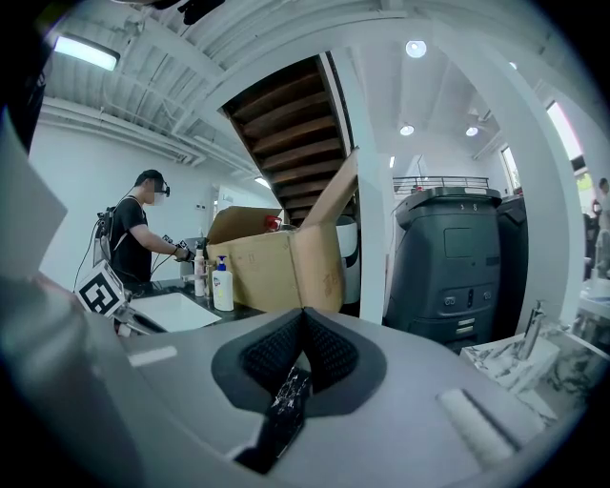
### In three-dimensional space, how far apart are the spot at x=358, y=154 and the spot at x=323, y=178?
1574mm

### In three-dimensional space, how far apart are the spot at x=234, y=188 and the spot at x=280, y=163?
1676mm

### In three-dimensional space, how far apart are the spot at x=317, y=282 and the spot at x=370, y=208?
356mm

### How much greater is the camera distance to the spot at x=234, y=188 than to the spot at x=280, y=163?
1108mm

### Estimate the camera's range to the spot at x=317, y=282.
478mm

